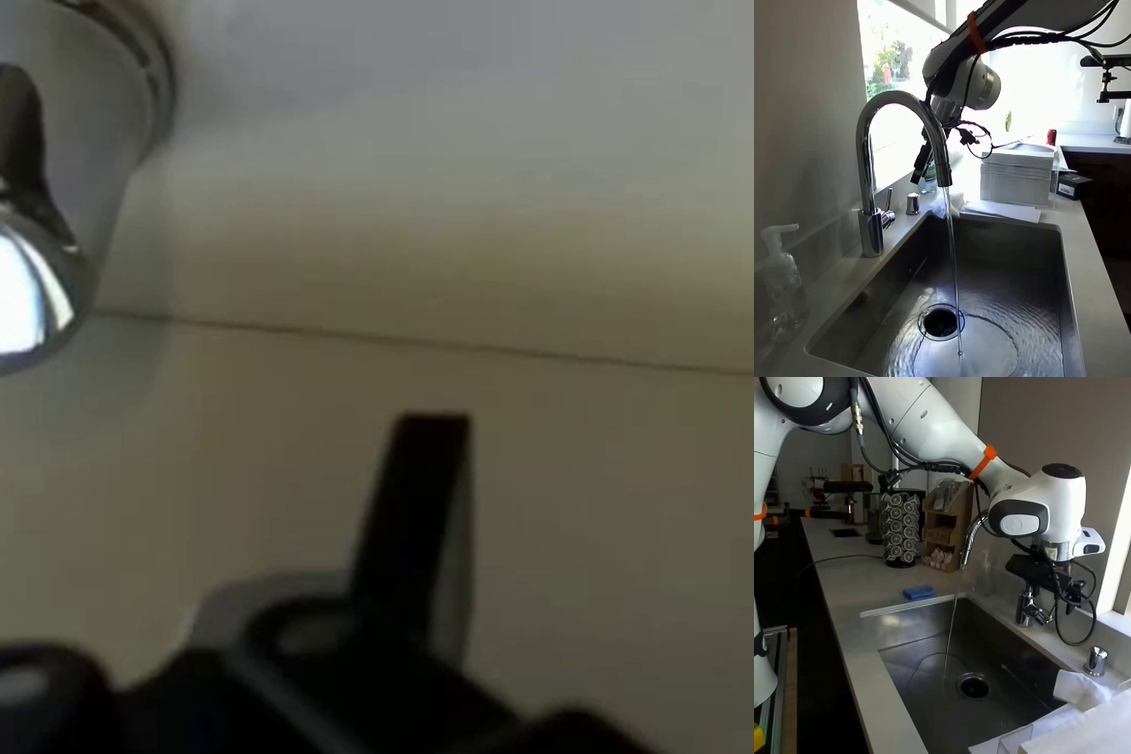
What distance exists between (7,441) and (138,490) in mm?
25

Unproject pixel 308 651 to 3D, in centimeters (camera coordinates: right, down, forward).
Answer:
(-0.4, 1.9, 11.5)

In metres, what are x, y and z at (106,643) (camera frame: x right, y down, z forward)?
(-0.044, 0.044, 0.285)

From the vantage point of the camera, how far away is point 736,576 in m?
0.311

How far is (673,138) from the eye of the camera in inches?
12.06

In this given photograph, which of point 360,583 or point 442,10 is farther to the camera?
point 442,10

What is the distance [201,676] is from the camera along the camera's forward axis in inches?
4.79

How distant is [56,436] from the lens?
31.4 centimetres

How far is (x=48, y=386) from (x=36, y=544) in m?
0.037

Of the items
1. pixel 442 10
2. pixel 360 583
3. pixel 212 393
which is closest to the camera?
pixel 360 583

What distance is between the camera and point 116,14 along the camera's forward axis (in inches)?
11.13

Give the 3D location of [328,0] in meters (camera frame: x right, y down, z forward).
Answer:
(-0.008, -0.065, 0.286)

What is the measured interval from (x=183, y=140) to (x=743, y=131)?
104mm

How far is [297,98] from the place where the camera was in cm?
30.0

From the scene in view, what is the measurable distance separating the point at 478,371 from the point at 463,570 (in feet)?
0.630

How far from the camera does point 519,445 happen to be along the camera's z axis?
1.074 feet

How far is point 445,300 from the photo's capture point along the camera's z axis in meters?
0.334

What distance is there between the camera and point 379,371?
13.26 inches

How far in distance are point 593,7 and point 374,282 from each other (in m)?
0.075

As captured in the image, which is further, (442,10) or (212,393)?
(212,393)

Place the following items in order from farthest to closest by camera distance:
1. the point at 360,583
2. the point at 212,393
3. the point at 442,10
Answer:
the point at 212,393 > the point at 442,10 > the point at 360,583
